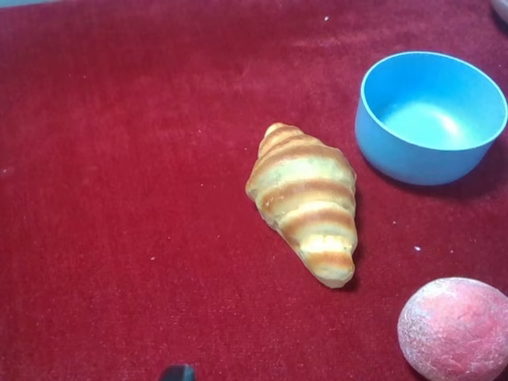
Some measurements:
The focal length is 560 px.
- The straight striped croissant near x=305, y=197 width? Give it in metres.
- 0.071 metres.
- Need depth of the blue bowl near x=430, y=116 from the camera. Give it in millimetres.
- 489 millimetres.
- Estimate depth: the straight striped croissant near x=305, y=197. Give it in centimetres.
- 38.4 centimetres.
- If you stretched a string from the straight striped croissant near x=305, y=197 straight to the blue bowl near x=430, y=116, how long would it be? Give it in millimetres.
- 180 millimetres.
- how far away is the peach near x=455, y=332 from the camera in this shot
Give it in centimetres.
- 30.8 centimetres.
